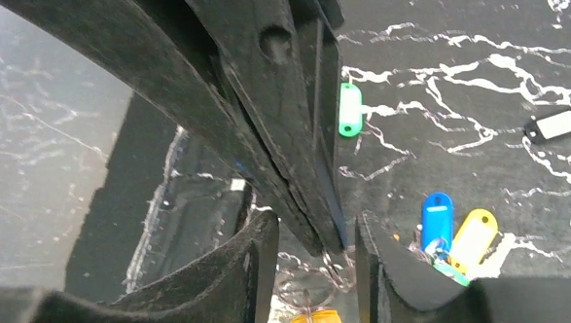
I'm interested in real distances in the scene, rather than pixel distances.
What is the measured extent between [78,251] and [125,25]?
0.28 metres

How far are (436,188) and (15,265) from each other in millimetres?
320

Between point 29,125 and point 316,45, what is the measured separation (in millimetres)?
346

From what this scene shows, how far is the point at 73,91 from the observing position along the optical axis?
402 mm

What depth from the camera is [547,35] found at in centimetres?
34.0

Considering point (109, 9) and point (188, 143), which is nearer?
point (109, 9)

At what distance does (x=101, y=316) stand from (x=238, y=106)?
0.08 meters

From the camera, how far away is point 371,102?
0.34 meters

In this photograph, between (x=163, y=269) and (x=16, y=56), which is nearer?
(x=163, y=269)

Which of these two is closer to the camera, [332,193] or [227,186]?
[332,193]

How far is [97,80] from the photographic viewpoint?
403 millimetres

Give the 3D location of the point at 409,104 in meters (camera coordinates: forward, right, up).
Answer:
(0.336, 0.101, 0.046)

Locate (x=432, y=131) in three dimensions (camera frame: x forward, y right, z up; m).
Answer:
(0.322, 0.116, 0.023)

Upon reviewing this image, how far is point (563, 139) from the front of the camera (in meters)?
0.30

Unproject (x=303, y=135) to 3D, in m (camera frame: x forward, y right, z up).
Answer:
(0.117, 0.005, 0.007)

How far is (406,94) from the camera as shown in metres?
0.34

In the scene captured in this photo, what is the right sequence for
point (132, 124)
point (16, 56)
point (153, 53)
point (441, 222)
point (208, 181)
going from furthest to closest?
point (16, 56) → point (132, 124) → point (208, 181) → point (441, 222) → point (153, 53)

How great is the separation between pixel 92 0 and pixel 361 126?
264 millimetres

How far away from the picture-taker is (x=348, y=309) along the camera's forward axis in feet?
0.91

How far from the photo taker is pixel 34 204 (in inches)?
14.08

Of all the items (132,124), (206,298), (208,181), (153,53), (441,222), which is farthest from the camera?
(132,124)

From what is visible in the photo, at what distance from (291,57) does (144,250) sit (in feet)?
0.85

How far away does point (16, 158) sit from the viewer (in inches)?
15.00
